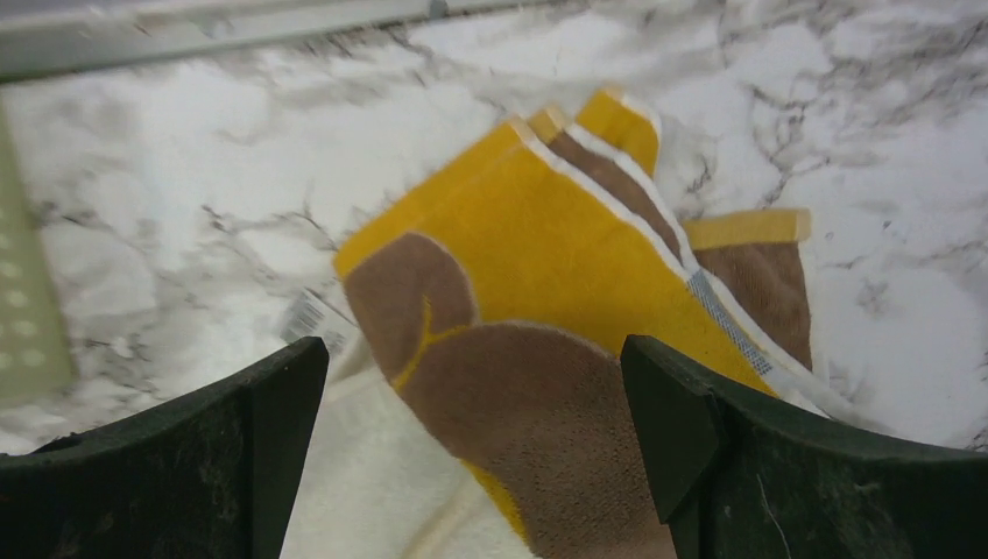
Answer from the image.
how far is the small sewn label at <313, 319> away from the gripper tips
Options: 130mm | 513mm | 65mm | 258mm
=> 130mm
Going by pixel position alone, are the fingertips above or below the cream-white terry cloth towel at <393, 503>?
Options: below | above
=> above
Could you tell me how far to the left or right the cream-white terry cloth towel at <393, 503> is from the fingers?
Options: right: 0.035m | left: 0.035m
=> left: 0.035m
